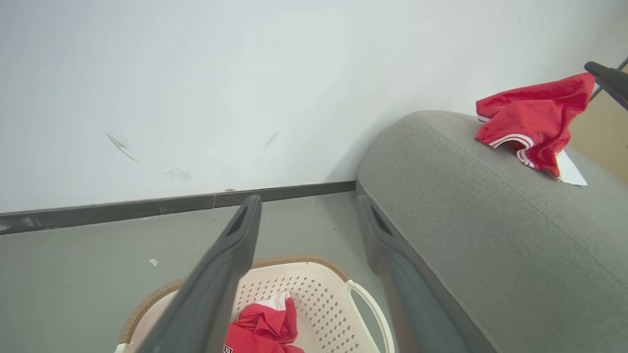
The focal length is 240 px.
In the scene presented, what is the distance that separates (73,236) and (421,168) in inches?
26.94

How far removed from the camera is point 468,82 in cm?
67.9

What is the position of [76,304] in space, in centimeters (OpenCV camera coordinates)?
(-36.7, 20.8, 35.2)

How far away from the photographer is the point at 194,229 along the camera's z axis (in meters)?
0.52

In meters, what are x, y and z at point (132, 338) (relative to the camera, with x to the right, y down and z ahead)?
(-0.186, 0.172, 0.237)

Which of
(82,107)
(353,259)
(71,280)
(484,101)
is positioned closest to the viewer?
(82,107)

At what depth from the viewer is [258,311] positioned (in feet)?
1.26

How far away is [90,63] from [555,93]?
2.399 feet

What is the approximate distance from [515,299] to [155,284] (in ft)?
1.99

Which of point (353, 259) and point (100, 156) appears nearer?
point (100, 156)

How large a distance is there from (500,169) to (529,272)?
0.563ft

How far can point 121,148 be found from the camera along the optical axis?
38.9 centimetres

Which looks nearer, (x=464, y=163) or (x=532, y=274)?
(x=532, y=274)

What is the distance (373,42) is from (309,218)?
0.45 metres

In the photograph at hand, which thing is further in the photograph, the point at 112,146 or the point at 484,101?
the point at 484,101

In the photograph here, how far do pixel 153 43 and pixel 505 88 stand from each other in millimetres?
998

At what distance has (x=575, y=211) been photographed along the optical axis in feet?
1.18

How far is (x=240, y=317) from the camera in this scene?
1.258 feet

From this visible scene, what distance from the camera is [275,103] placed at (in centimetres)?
46.0

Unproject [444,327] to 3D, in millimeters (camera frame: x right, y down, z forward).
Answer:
(30, 36, 53)

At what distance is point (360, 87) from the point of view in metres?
0.52

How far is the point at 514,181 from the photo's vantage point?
401 mm

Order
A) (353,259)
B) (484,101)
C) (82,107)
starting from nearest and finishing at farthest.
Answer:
(82,107) < (484,101) < (353,259)
